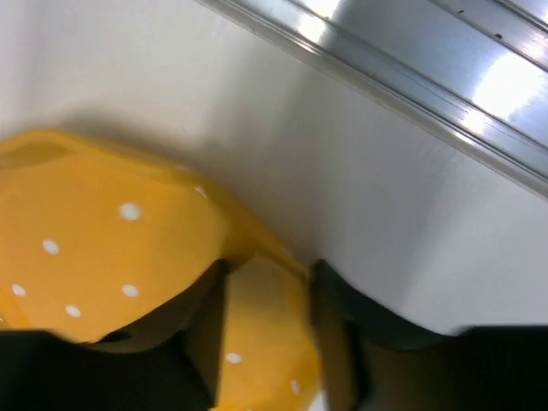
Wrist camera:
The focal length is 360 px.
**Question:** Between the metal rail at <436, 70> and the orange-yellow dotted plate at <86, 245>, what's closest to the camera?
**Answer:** The metal rail.

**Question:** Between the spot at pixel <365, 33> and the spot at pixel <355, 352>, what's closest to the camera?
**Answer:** The spot at pixel <355, 352>.

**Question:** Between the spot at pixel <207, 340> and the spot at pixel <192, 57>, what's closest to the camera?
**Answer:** The spot at pixel <207, 340>.

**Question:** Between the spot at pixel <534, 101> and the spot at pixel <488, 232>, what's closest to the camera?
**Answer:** The spot at pixel <534, 101>.

